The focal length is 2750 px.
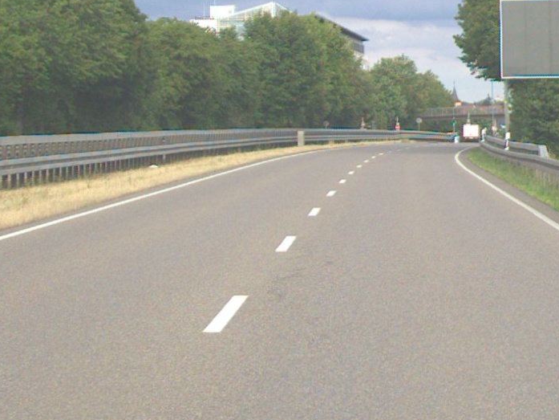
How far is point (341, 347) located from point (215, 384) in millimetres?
2712

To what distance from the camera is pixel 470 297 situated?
922 inches

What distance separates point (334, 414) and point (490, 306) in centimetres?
815

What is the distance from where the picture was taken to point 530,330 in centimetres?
2004

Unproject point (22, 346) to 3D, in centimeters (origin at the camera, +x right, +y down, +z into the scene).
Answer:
(-172, 90, 1854)

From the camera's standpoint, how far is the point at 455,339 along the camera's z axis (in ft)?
63.3

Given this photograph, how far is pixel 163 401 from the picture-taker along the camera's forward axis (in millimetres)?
14959

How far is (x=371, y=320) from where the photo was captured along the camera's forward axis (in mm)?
21068

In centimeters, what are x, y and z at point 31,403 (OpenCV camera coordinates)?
(-134, 104, 1496)

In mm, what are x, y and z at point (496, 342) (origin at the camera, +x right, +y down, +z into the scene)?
(1485, 900, 18801)

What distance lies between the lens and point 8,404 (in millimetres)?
14769

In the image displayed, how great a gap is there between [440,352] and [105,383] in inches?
117

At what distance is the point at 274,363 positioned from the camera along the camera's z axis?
57.1 ft

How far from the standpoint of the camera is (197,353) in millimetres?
17996

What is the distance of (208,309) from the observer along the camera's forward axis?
22079 mm

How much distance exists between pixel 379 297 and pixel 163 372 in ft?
22.9

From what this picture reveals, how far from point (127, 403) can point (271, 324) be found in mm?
5495

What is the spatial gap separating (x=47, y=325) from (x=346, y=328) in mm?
2173
